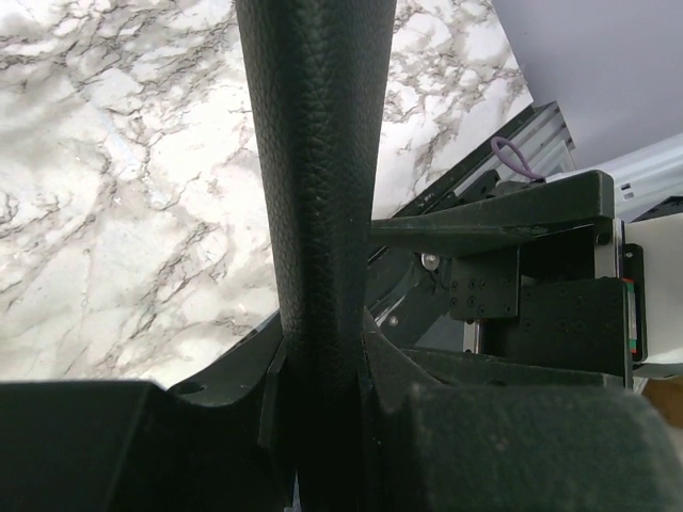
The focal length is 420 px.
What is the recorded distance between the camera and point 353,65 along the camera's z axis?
0.187 feet

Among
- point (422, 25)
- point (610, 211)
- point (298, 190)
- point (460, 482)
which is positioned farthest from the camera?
point (422, 25)

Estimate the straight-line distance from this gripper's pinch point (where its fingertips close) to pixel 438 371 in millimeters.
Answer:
68

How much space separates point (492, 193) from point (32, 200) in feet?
1.56

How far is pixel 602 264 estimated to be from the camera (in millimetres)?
180

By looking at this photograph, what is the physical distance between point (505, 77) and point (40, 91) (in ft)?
2.02

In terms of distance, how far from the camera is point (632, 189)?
0.41 metres

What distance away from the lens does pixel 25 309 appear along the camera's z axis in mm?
334

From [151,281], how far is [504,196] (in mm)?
318

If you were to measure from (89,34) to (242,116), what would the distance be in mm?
146

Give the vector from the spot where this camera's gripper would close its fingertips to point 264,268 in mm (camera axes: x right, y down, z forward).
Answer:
(-78, -11, 291)

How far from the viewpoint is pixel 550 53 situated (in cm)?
66.4

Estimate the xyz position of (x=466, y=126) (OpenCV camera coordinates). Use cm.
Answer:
(17.9, -19.6, 60.7)

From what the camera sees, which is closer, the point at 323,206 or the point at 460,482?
the point at 460,482

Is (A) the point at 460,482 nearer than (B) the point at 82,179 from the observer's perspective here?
Yes

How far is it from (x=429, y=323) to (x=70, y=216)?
0.42 metres

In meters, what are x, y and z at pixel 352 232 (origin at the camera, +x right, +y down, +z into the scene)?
(0.001, -0.005, 0.071)

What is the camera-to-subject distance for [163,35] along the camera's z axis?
395mm

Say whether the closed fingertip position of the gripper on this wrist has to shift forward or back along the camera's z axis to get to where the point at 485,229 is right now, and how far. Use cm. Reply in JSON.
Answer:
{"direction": "forward", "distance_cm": 4.6}

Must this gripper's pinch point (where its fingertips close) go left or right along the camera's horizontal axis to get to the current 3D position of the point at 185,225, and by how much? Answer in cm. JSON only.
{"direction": "left", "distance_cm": 14.6}

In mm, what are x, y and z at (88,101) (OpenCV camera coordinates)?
(-224, -139, 361)

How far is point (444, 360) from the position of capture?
0.19 meters

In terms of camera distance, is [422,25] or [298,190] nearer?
[298,190]

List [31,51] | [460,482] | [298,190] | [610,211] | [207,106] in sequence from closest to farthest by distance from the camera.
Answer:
1. [460,482]
2. [298,190]
3. [610,211]
4. [31,51]
5. [207,106]

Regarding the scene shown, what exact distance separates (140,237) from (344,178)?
0.37 m

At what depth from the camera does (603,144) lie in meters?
0.70

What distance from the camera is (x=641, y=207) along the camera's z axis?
41.8 cm
